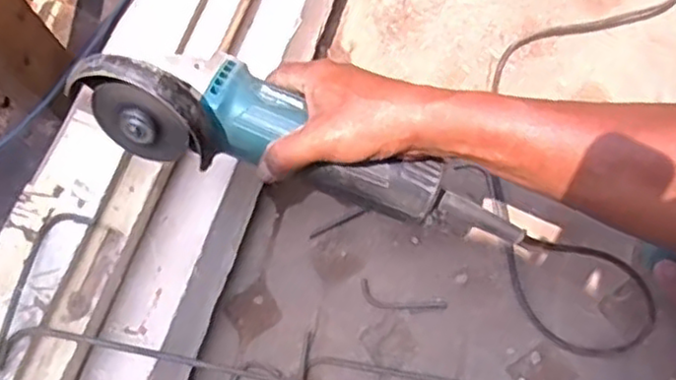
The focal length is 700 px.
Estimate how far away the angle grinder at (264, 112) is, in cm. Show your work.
Edge pixels: (100, 125), (518, 226)
Physical size ≈ 31.8 cm
Size in pixels = √((518 - 100)² + (226 - 125)²) = 430 px
Distance = focal length · physical size / size in pixels = 700 · 31.8 / 430 = 51.8 cm
